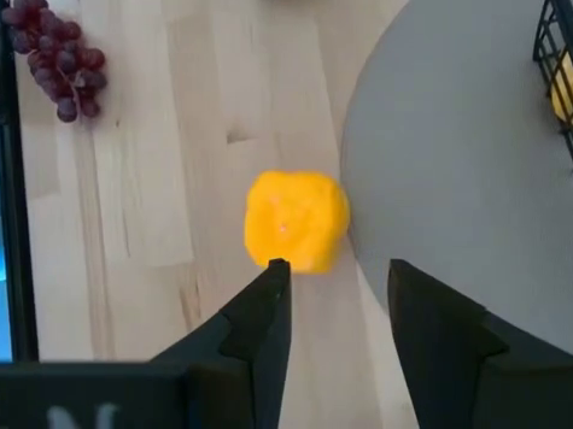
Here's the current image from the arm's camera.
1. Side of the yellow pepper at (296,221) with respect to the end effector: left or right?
left
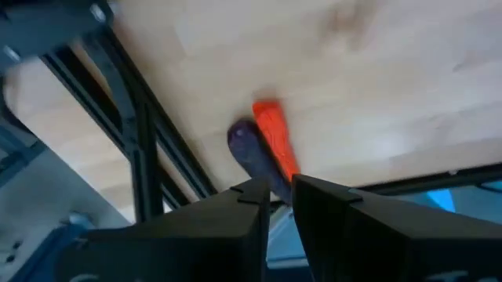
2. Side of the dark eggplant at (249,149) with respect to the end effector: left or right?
left
